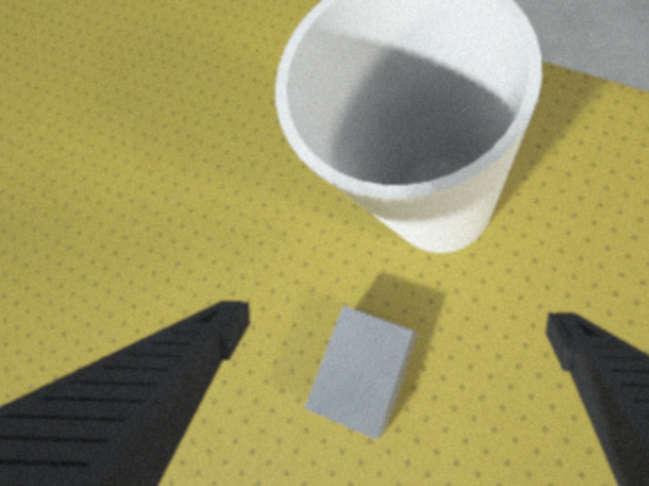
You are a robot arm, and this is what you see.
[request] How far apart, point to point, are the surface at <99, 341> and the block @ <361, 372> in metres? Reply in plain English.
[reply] The distance from the surface at <99, 341> to the block @ <361, 372> is 0.137 m.
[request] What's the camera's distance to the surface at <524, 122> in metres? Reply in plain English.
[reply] From where the picture was taken, the surface at <524, 122> is about 0.103 m away.
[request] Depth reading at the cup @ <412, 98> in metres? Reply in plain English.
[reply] The cup @ <412, 98> is at a depth of 0.176 m.
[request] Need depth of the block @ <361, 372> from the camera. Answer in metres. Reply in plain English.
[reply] The block @ <361, 372> appears at a camera distance of 0.200 m.
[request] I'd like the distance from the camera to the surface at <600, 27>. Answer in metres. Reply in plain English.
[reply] The depth of the surface at <600, 27> is 0.820 m.
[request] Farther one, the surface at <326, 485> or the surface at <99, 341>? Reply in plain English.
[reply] As for the surface at <326, 485> and the surface at <99, 341>, the farther away is the surface at <99, 341>.
